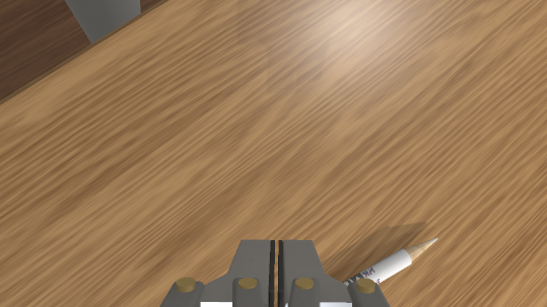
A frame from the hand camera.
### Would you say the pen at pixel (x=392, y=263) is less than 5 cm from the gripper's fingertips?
no

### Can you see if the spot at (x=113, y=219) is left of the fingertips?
yes

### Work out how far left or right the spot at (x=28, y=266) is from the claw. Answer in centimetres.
10.0 cm to the left

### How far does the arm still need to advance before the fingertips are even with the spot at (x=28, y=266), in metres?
0.035 m

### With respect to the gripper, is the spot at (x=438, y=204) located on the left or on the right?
right

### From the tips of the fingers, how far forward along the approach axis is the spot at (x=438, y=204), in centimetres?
9.1 cm

